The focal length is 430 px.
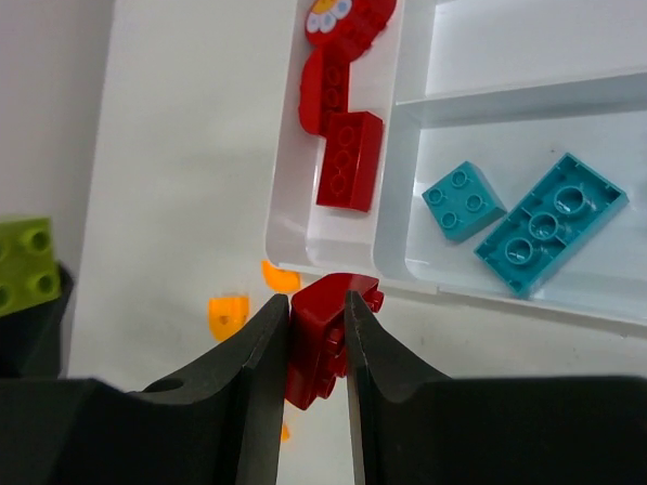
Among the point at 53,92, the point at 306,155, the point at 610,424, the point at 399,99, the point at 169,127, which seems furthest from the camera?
the point at 53,92

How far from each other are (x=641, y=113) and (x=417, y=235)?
12.7 centimetres

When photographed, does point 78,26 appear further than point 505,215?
Yes

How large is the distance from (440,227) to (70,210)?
0.633m

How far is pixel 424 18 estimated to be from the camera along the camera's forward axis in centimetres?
26.1

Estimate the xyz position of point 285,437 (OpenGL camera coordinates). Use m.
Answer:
(-0.029, -0.149, -0.325)

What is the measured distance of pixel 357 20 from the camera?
0.285 metres

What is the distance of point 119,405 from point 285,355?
93mm

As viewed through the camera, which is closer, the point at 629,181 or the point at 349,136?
the point at 629,181

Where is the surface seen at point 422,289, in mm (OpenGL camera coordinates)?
(50, -24, -216)

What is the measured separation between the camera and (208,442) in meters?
0.056

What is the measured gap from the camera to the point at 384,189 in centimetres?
24.4

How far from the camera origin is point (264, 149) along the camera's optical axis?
0.375 m

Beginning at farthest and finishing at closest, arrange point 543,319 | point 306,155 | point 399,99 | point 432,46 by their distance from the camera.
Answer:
1. point 306,155
2. point 432,46
3. point 399,99
4. point 543,319

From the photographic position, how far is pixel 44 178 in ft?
2.125

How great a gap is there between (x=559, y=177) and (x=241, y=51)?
1.071ft

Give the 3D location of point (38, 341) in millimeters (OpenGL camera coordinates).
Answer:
(-118, -41, -177)

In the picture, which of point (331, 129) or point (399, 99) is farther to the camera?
point (331, 129)

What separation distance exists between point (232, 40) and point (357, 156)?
0.236 metres

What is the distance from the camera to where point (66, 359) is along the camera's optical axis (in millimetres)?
610

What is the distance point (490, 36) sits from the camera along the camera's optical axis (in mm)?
246

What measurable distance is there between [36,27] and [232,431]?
77.1 centimetres

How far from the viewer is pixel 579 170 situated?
0.622 ft
